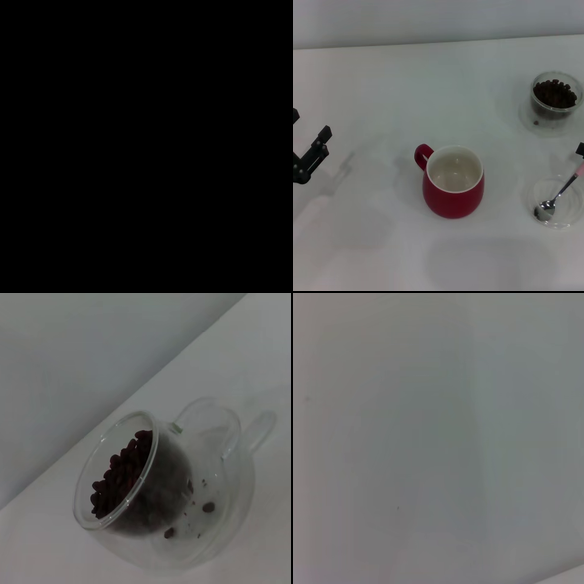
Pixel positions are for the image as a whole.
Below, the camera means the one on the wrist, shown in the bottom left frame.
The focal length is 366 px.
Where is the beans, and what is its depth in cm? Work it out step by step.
Position in the image: (118, 471)
Endpoints: (93, 513), (150, 430)
Apparent size = √((150 − 93)² + (513 − 430)²) = 101 px
Real size ≈ 6.7 cm
Distance from the camera = focal length × real size / apparent size = 366 × 6.7 / 101 = 24.3 cm
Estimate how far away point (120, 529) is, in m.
0.21
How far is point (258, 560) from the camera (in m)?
0.20
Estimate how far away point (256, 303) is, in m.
0.34
